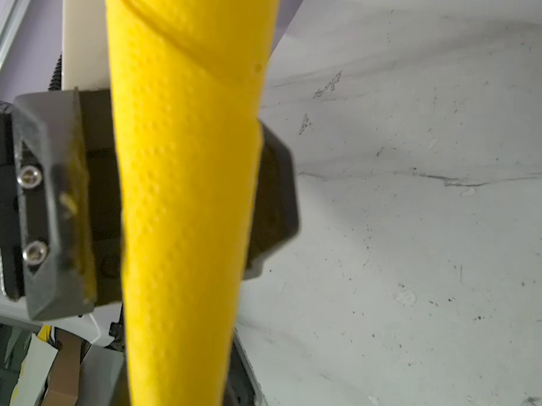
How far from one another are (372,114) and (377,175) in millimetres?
70

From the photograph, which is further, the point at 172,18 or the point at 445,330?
the point at 445,330

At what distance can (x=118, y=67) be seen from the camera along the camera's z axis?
50 millimetres

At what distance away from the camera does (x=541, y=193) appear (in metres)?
0.33

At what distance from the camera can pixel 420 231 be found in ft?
1.27

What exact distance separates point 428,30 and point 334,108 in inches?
4.84

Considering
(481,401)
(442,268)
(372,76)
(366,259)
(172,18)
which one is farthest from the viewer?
(372,76)

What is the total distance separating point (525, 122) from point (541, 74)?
3.7 centimetres

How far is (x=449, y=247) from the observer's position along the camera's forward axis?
0.37 metres

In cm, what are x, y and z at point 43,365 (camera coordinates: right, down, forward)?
(-46.0, 31.1, 77.2)

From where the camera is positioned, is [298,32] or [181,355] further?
[298,32]

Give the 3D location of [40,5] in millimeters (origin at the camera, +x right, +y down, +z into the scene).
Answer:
(-339, -274, 496)

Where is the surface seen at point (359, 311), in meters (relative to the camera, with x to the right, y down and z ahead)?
(0.071, 0.087, 0.407)

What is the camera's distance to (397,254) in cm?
39.6

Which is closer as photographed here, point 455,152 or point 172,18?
point 172,18

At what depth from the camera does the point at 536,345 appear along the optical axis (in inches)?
12.32

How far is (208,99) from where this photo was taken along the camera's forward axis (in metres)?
0.05

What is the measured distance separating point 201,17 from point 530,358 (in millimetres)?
329

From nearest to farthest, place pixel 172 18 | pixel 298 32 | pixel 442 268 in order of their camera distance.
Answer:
pixel 172 18 < pixel 442 268 < pixel 298 32

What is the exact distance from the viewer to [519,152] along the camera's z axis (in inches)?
13.81

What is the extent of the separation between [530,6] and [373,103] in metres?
0.21

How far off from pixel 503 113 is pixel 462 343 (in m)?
0.17

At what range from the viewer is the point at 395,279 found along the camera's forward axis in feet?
1.28
